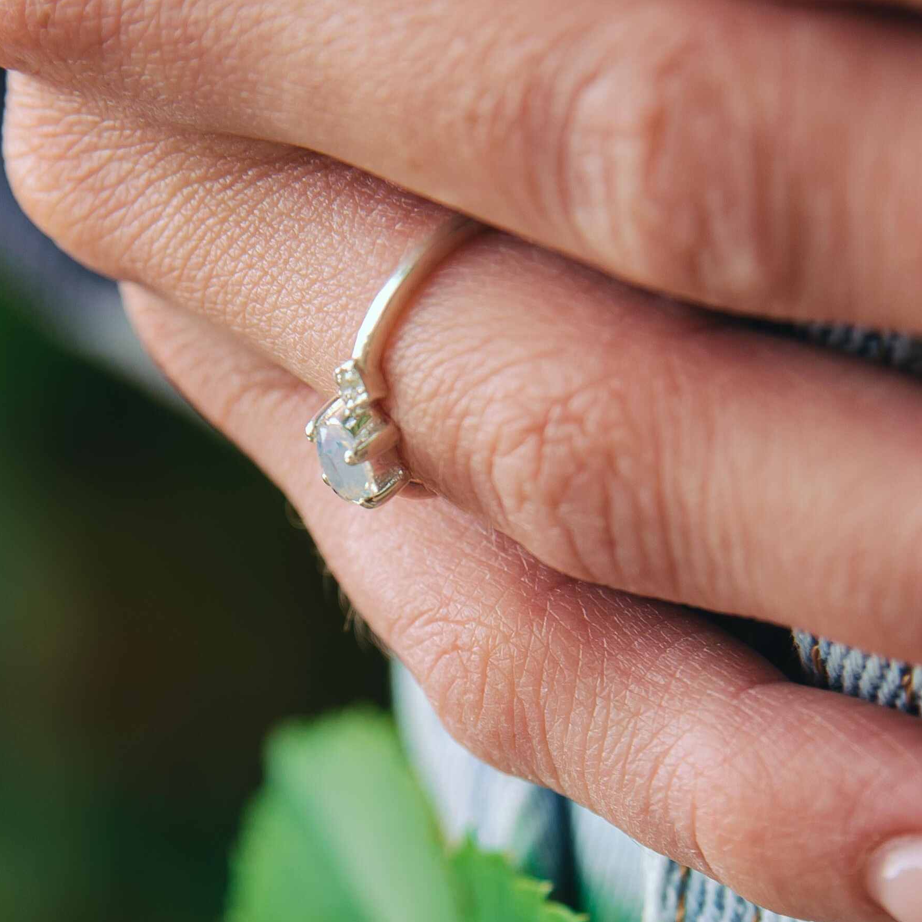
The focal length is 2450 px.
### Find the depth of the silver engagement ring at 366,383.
0.138 metres

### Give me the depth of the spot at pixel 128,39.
0.138 metres

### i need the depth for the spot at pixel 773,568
0.125 metres

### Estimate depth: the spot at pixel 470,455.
0.134 metres

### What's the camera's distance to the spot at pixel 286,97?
0.133 metres

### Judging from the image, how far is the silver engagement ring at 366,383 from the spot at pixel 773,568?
0.026 metres

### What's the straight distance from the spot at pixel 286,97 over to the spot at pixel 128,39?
0.011 metres

